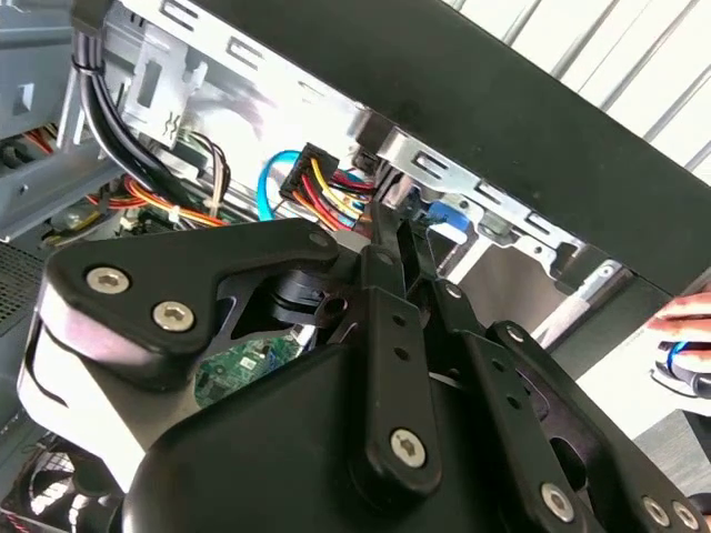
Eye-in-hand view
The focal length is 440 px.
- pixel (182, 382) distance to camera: 7.1 centimetres
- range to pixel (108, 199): 29.7 centimetres
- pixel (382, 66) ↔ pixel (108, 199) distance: 24.2 centimetres
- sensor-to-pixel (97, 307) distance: 6.6 centimetres
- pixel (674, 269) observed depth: 15.5 centimetres
